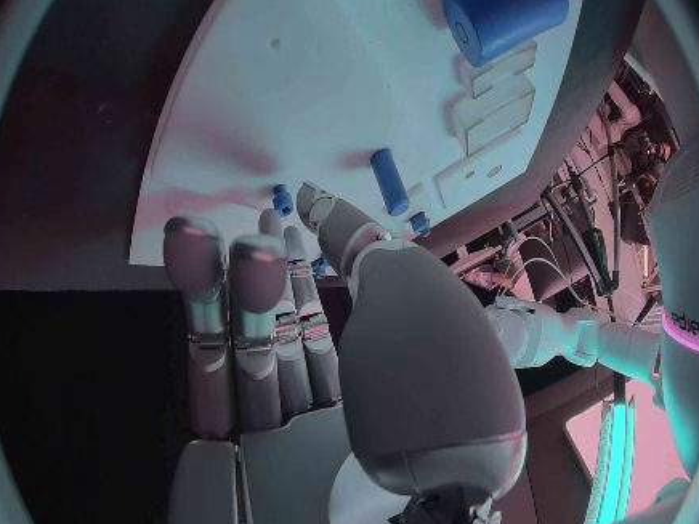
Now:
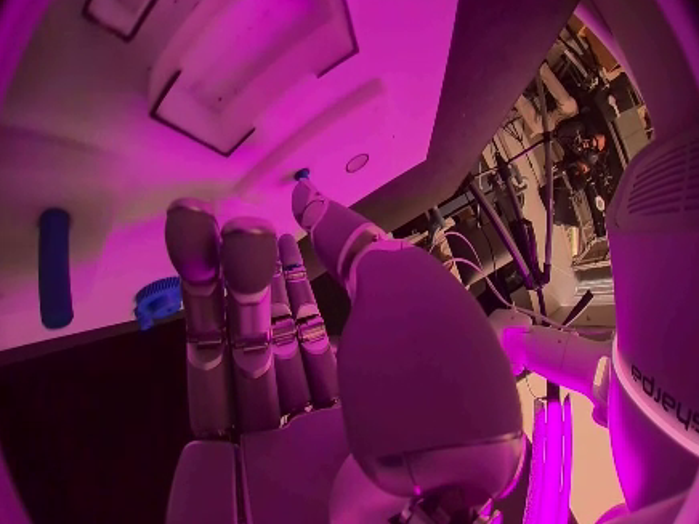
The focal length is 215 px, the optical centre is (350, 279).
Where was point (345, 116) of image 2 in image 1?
[499, 144]
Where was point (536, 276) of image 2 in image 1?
[606, 283]
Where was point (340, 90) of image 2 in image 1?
[503, 131]
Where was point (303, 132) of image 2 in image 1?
[481, 151]
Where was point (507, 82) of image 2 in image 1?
[578, 117]
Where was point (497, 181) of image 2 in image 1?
[570, 194]
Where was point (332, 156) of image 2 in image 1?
[484, 166]
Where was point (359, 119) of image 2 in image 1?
[504, 146]
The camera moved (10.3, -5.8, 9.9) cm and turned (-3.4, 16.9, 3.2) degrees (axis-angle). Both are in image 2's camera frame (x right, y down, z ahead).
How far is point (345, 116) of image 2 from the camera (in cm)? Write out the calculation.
Match in image 1: (499, 144)
Lens distortion: too large to triangulate
Depth by eye: about 12.2 cm
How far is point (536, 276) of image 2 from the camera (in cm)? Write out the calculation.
Match in image 1: (606, 283)
Lens distortion: too large to triangulate
Depth by eye: about 53.8 cm
